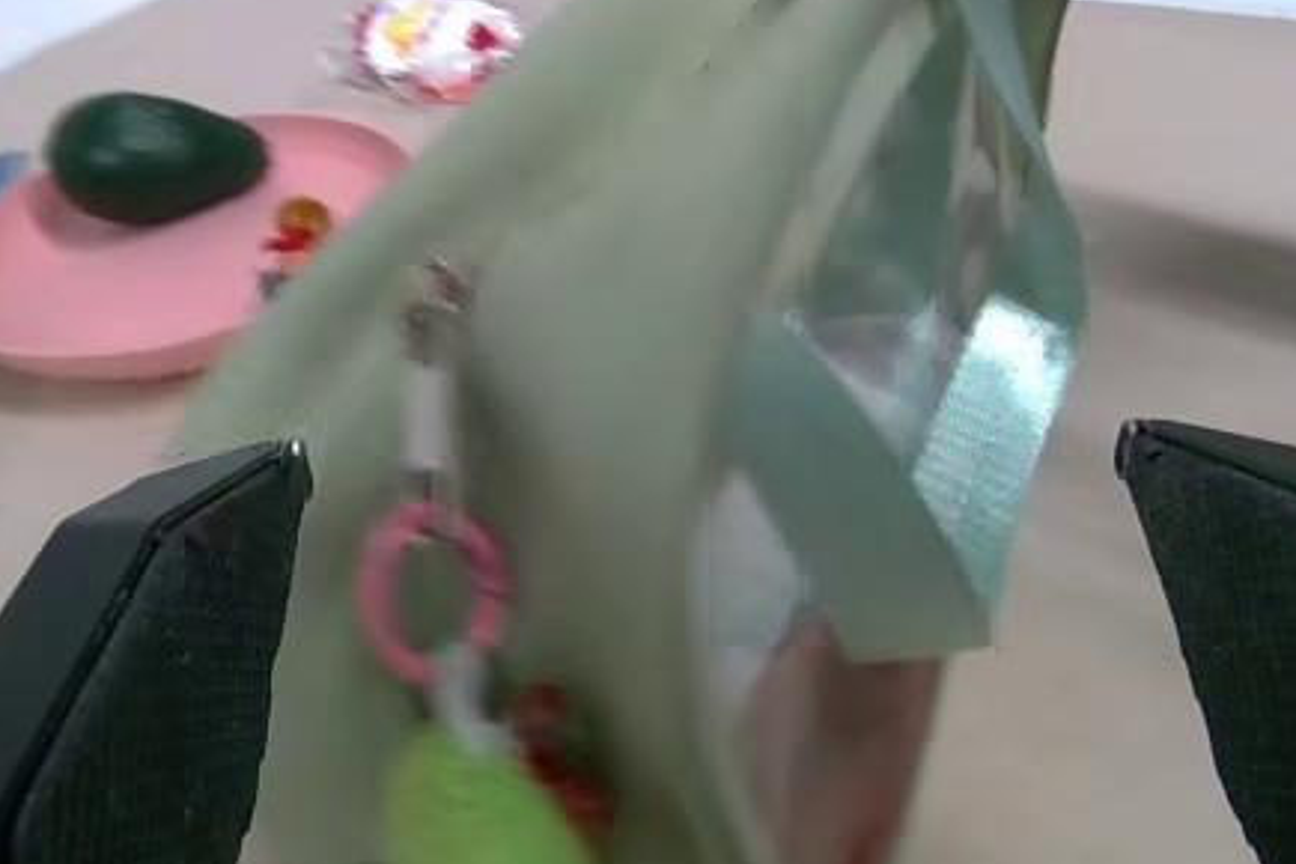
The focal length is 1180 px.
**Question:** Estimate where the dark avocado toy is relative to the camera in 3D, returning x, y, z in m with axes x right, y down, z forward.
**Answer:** (-0.196, -0.102, 0.478)

